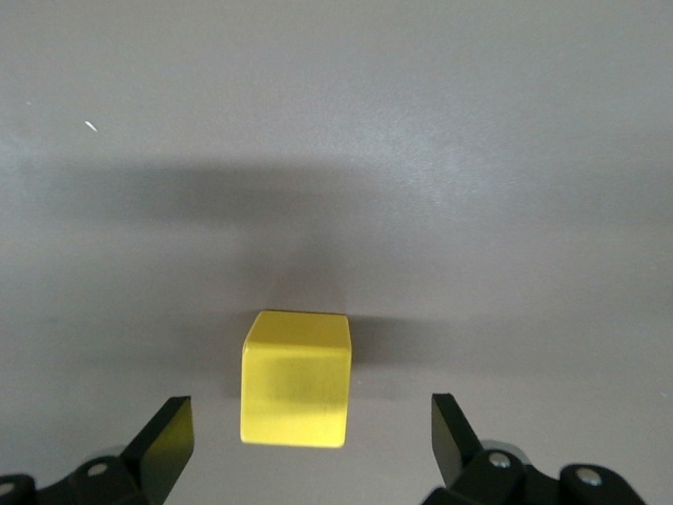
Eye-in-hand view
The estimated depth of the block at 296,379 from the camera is 0.18 m.
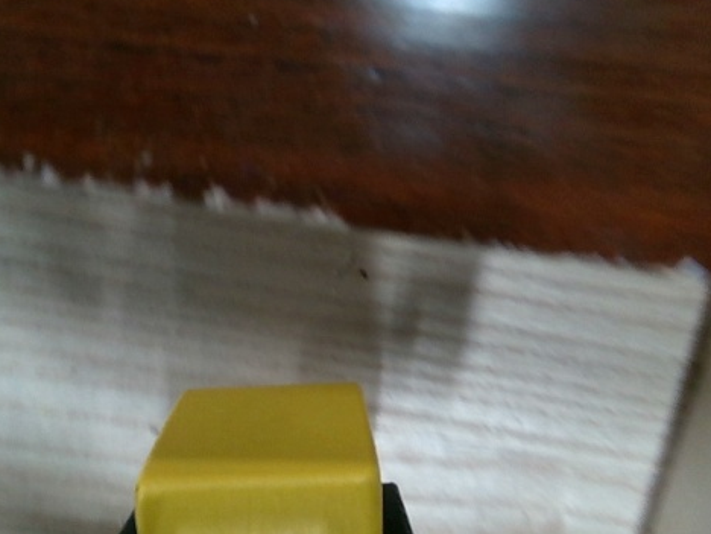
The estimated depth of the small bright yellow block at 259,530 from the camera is 0.11 m.
